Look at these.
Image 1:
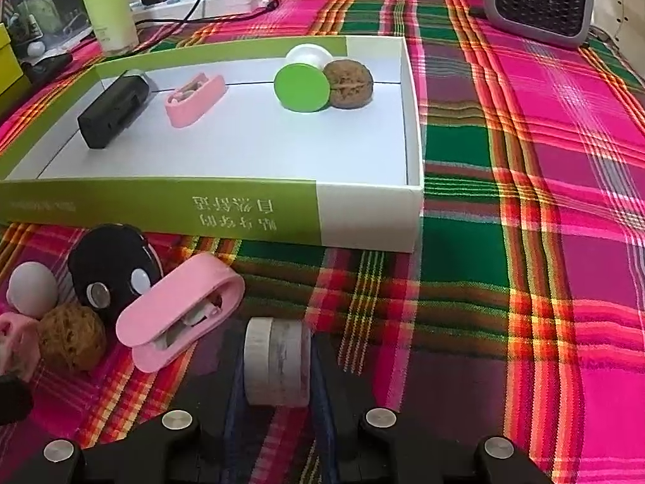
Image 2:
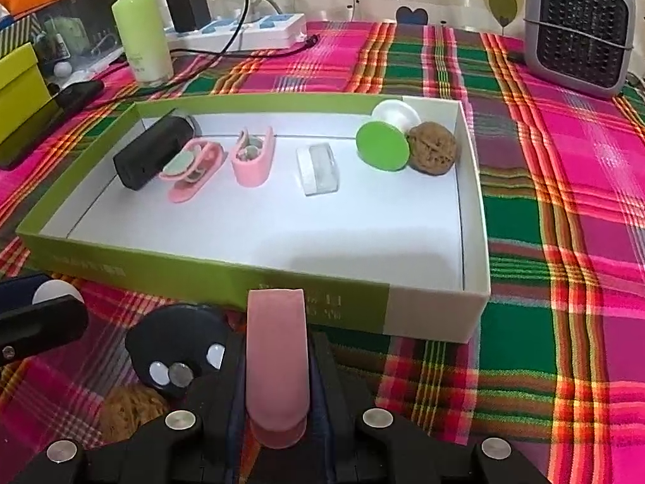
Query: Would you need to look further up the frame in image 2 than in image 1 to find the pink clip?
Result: Yes
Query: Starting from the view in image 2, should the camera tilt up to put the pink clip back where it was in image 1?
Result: Yes
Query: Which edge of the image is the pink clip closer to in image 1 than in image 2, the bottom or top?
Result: Bottom
